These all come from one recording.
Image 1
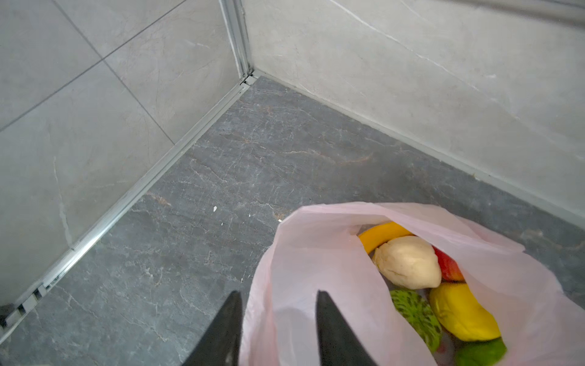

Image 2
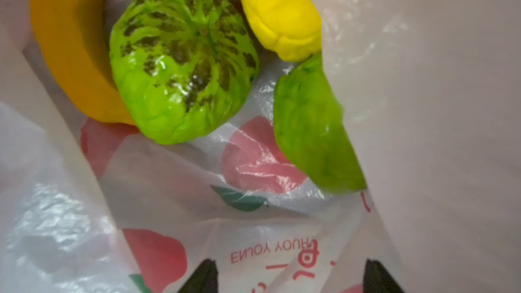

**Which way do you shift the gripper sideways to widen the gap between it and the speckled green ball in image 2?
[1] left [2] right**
[2]

